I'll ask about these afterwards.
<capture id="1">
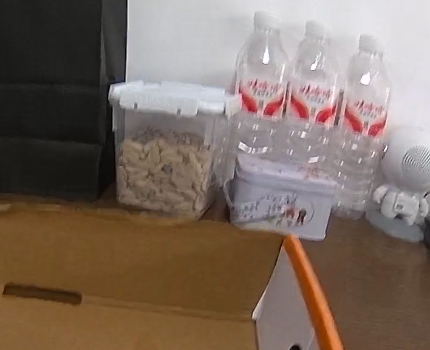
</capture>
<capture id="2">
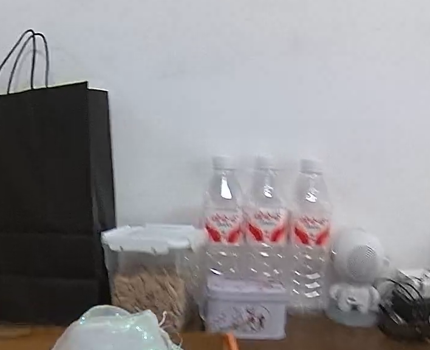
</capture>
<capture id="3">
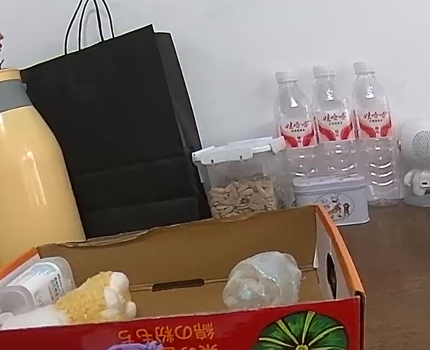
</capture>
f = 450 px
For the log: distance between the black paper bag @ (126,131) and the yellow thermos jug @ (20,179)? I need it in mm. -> Close to 182 mm.
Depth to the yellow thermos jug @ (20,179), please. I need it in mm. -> I'd say 575 mm.
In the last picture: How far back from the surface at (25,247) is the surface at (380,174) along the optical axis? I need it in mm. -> 110 mm behind.
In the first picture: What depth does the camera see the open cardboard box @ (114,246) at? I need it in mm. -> Depth: 290 mm.
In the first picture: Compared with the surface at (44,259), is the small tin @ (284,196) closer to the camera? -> No.
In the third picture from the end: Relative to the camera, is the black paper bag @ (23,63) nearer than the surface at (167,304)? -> No.
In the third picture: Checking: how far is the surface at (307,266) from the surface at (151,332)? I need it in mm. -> It comes to 256 mm.
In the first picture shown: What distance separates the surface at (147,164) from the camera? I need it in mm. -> Maybe 461 mm.
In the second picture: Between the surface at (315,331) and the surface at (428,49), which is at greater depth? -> The surface at (428,49) lies farther out.
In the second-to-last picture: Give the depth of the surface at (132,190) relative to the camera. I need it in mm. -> The camera is 688 mm from the surface at (132,190).
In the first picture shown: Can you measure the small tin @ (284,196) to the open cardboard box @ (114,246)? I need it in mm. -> Roughly 222 mm.
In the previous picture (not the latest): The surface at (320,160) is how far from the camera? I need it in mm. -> That's 682 mm.
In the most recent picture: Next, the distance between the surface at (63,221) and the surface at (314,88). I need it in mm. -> Estimated: 446 mm.
